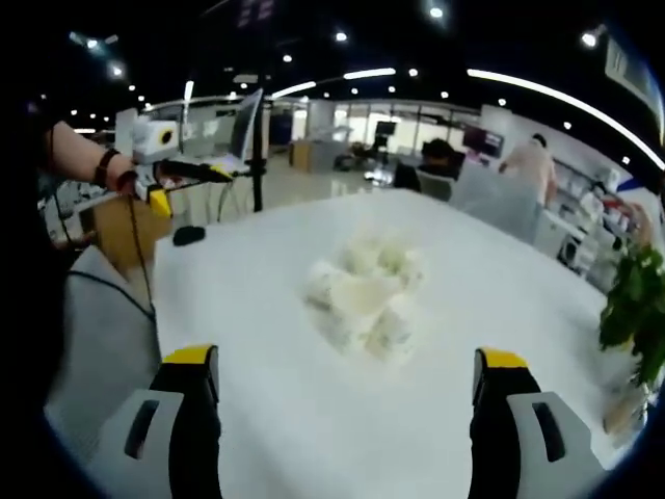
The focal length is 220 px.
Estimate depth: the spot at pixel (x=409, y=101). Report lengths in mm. 4540mm
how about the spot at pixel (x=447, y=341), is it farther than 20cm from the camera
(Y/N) Y
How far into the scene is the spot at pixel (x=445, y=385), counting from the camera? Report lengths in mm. 238mm
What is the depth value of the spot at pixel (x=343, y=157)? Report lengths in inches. 201.8in
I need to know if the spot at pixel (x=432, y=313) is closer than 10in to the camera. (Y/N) N
